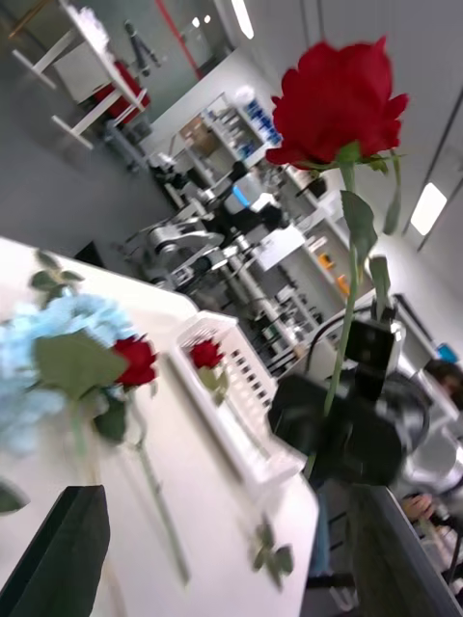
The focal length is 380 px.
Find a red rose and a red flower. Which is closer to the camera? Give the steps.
Red rose: pixel (207, 354), depth ~ 84.4 cm
Red flower: pixel (140, 357), depth ~ 49.8 cm
Depths: 49.8 < 84.4
Answer: red flower
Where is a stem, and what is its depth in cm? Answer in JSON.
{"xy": [154, 487], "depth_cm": 51.0}
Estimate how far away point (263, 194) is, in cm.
225.4
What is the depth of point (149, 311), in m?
0.88
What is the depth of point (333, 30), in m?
3.85
